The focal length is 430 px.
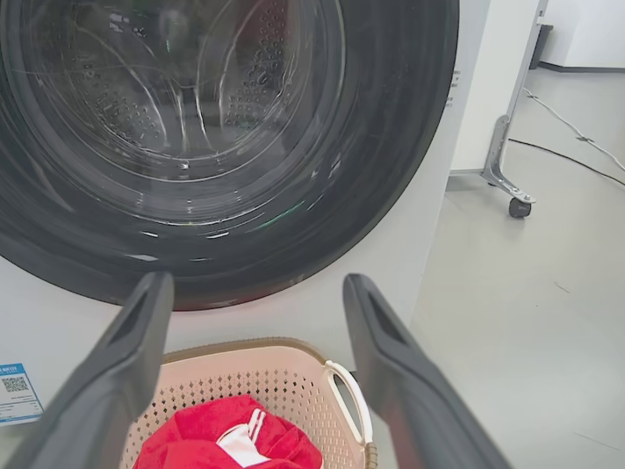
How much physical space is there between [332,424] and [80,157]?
0.391 meters

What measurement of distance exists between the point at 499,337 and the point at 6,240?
2.466 feet

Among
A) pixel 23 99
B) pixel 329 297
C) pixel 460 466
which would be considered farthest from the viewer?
pixel 329 297

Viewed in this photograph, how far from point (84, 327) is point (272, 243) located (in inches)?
9.45

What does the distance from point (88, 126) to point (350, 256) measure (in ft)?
1.052

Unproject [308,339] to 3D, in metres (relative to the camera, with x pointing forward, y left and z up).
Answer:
(0.582, 0.006, -0.140)

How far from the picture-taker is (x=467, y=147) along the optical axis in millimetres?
1241

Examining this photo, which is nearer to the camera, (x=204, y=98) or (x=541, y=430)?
(x=204, y=98)

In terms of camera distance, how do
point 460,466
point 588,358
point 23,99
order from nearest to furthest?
point 460,466 < point 23,99 < point 588,358

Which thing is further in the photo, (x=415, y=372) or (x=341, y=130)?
(x=341, y=130)

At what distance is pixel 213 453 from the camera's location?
440 mm

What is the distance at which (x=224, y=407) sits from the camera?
0.522 m

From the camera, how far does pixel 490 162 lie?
127.9 centimetres

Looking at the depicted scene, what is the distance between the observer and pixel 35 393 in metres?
0.502

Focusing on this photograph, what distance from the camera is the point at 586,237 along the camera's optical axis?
1.129 meters

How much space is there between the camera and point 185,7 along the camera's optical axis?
369 millimetres

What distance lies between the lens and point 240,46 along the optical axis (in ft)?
1.308

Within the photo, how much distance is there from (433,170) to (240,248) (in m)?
0.229

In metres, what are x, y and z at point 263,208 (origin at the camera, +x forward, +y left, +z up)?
(0.440, 0.050, 0.025)

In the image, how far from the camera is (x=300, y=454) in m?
0.486

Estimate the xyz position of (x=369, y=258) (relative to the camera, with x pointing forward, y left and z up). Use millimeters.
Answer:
(535, -67, -30)

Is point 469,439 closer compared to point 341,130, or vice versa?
point 469,439

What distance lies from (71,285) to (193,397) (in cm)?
21.2
